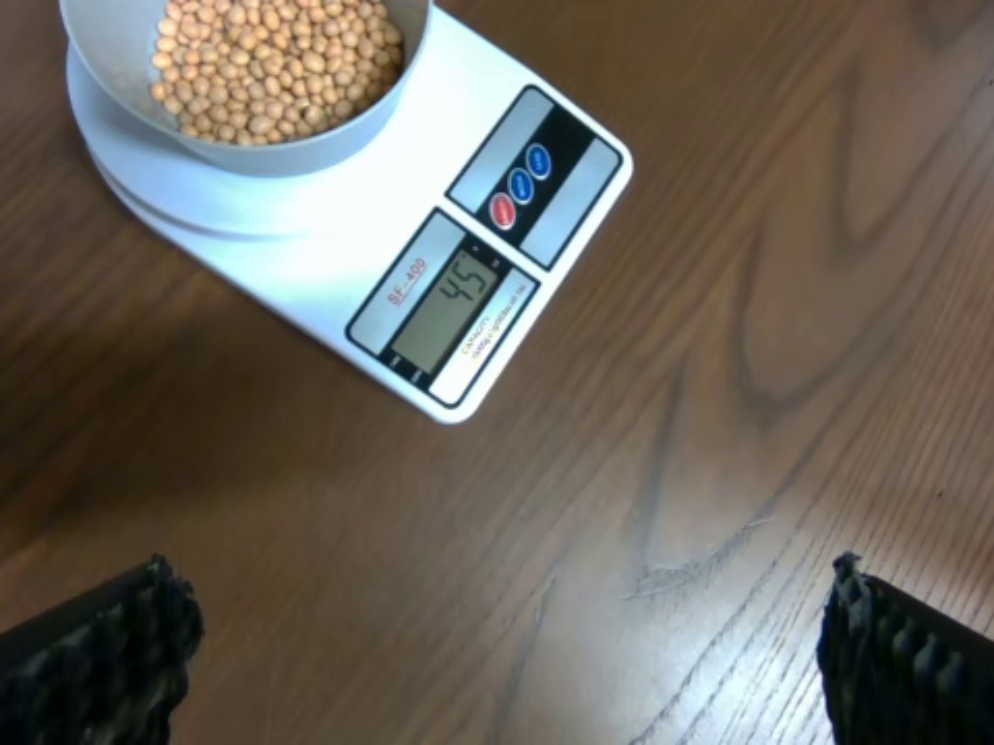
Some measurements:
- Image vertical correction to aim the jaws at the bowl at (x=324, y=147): up
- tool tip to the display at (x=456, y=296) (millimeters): 198
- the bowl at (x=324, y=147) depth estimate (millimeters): 225
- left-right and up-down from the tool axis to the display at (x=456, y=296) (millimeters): left: 24, down: 23
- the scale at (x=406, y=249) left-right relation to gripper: left
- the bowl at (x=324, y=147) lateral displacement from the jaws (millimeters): left: 63
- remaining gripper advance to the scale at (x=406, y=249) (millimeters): 201
